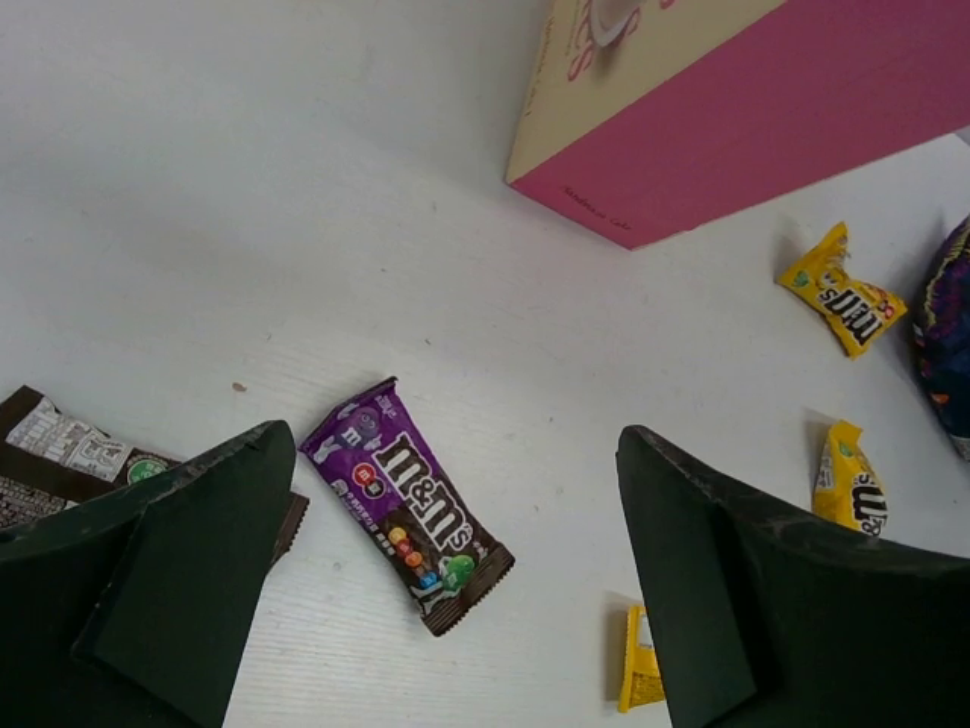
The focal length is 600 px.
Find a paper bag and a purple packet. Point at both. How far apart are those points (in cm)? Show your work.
Paper bag: pixel (713, 137), depth ≈ 29.3 cm
Purple packet: pixel (406, 508), depth ≈ 31.1 cm
Gap in the image plane ≈ 24.3 cm
Depth gap = 31.1 - 29.3 = 1.8 cm
Total distance = √(gap in the image plane² + depth gap²) = √(24.3² + 1.8²) = 24.4 cm
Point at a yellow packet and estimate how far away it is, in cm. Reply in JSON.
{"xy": [843, 291], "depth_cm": 47.4}
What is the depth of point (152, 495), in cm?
9.5
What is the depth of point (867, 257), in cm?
54.9
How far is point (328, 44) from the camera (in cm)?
33.7
